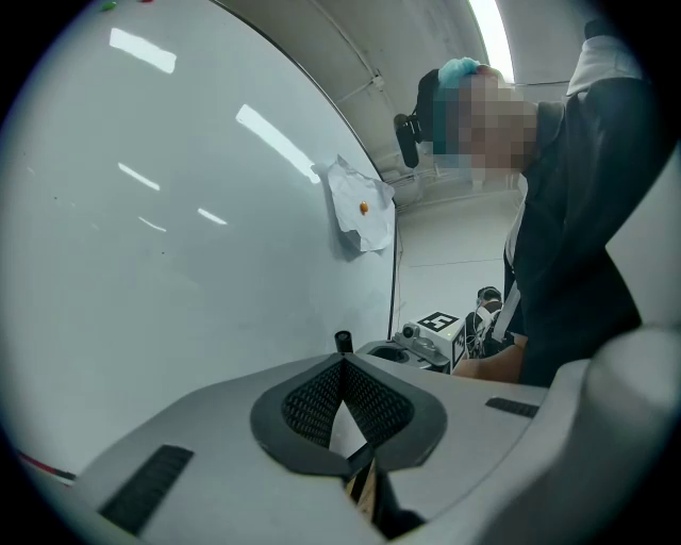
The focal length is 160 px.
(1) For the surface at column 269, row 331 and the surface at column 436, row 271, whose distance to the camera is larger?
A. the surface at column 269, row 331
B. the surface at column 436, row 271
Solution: B
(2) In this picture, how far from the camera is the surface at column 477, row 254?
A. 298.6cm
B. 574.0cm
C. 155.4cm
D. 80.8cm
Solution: C
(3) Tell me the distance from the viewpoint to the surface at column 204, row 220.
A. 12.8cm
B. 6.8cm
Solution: A
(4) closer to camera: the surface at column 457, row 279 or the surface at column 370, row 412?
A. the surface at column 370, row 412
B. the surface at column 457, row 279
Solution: A
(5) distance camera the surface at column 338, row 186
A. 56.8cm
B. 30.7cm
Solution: B
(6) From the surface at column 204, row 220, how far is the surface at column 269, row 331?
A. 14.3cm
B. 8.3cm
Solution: A
